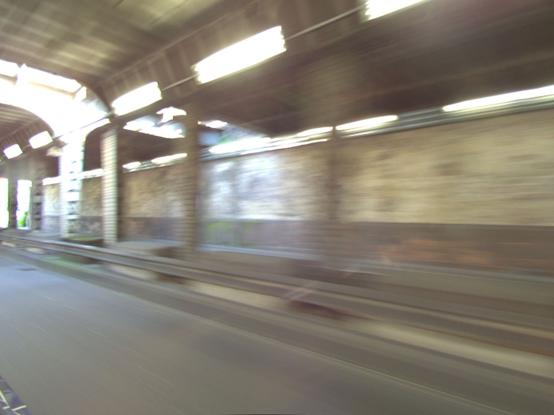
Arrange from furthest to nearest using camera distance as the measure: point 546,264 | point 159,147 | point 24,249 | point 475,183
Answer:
point 159,147 > point 24,249 > point 475,183 > point 546,264

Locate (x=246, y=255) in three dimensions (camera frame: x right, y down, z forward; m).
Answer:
(-1.02, 1.53, 11.27)

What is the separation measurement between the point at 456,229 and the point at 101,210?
2179 cm

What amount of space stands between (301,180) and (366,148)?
2679 mm

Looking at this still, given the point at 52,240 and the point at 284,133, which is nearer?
the point at 52,240

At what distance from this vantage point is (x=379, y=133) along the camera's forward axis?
10.9 metres

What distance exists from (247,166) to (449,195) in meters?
7.77

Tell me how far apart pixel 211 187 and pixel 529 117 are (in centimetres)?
1176

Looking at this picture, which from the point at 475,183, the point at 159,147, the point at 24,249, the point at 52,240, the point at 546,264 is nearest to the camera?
the point at 546,264

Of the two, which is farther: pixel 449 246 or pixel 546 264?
pixel 449 246

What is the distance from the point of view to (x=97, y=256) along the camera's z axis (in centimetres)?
923

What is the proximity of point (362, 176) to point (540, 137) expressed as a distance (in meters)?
4.53

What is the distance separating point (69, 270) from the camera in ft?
35.7

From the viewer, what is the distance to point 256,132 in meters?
14.9

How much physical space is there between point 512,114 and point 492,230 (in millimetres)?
2805

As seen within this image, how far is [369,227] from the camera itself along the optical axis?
10875mm

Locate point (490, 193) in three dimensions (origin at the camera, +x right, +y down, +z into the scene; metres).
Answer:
(5.44, -0.34, 9.01)

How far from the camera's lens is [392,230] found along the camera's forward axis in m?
10.4

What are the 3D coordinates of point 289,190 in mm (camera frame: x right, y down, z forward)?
(483, -641, 13030)

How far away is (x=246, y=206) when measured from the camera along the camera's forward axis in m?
14.4

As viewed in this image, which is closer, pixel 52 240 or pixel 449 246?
pixel 449 246

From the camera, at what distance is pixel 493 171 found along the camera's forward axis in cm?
898

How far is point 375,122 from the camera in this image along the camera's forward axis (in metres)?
10.8
